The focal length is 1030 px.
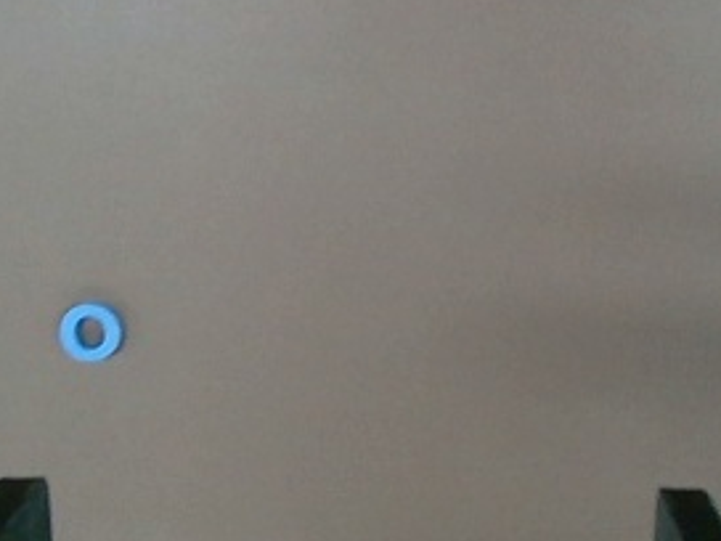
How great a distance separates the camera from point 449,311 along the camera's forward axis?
57.3 cm

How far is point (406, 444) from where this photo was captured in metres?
0.590

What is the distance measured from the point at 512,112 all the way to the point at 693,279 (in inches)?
5.39

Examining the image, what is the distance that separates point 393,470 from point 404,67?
22.5 cm

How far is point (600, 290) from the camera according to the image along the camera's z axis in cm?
56.7

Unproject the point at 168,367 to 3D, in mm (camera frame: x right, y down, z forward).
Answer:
(-105, 52, 586)

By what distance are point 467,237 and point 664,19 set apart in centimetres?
15.9

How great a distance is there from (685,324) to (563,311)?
2.70 inches

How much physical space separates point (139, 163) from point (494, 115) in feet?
0.638

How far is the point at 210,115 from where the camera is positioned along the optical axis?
0.556 m

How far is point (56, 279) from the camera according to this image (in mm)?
578

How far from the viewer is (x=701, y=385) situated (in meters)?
0.576

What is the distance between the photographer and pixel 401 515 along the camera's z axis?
59.9cm

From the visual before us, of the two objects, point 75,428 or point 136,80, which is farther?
point 75,428

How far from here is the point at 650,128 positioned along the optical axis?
21.52 inches

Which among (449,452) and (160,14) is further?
(449,452)

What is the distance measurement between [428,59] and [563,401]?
0.671ft

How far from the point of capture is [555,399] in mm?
581

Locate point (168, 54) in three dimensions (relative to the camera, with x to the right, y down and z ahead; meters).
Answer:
(-0.103, -0.117, 0.550)

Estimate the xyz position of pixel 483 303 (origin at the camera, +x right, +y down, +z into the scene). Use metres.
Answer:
(0.069, 0.017, 0.571)
